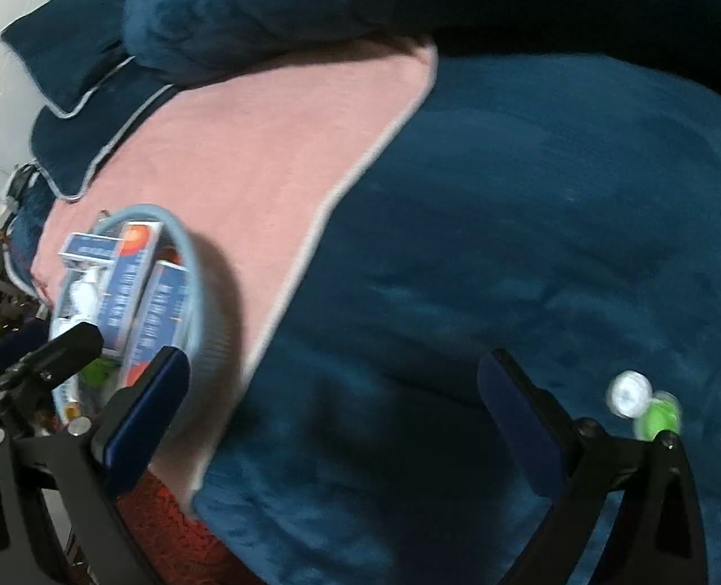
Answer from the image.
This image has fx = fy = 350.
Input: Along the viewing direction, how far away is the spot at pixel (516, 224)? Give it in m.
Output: 0.239 meters
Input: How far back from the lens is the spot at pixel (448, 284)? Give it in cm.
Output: 23.9 centimeters
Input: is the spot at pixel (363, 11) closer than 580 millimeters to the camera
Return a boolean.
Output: true
